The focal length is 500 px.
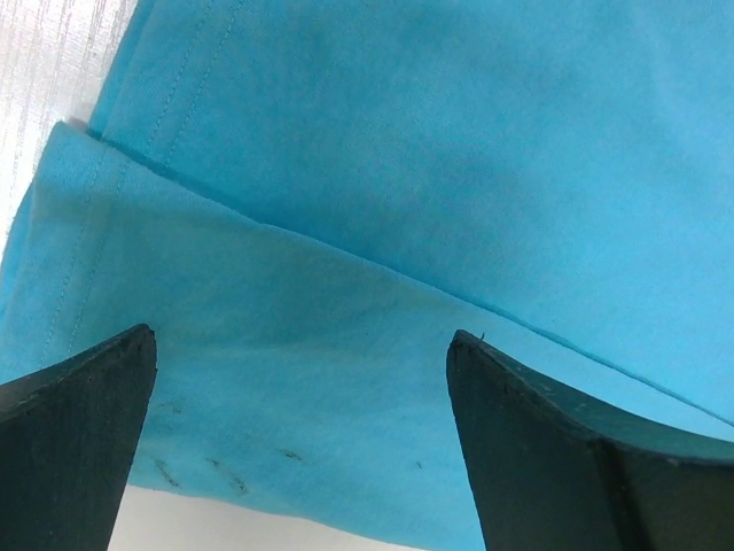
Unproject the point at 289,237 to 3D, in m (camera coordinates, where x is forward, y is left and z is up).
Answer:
(0.153, 0.024, 0.012)

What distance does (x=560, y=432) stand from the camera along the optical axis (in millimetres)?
81

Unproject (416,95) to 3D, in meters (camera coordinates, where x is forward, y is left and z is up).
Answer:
(0.145, -0.014, 0.052)

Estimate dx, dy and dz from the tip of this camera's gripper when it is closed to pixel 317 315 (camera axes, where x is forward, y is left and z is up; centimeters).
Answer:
(1.9, -0.3, 0.5)

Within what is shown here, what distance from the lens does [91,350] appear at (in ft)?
0.370

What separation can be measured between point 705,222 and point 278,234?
0.538 ft

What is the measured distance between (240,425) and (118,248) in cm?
7.9

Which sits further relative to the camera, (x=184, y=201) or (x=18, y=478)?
(x=184, y=201)

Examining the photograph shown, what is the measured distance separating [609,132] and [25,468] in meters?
0.183

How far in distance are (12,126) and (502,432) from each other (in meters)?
0.139

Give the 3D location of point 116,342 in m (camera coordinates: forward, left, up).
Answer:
(0.119, 0.063, -0.017)

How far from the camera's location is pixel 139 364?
12.9 centimetres

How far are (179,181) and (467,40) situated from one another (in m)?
0.091

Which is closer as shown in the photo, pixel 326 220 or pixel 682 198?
pixel 326 220

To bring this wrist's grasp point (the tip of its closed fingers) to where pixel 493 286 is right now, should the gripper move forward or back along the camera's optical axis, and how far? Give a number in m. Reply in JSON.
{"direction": "forward", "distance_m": 0.037}

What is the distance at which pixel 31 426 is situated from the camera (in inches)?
3.14

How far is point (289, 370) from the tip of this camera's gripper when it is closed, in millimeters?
31

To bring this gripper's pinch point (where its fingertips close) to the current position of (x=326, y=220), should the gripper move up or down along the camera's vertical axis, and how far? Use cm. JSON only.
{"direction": "up", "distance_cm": 3.5}

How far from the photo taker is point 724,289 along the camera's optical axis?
221 mm

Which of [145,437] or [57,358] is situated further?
[145,437]

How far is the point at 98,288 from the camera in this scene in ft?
0.472

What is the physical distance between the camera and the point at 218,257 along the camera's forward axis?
0.150m

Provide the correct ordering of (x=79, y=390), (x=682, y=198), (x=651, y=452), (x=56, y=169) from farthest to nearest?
1. (x=682, y=198)
2. (x=56, y=169)
3. (x=79, y=390)
4. (x=651, y=452)

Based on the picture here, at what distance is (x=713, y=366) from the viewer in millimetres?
242

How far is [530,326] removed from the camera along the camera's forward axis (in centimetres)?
19.9

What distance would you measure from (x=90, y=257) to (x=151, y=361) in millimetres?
36

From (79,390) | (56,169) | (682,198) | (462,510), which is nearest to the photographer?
(79,390)
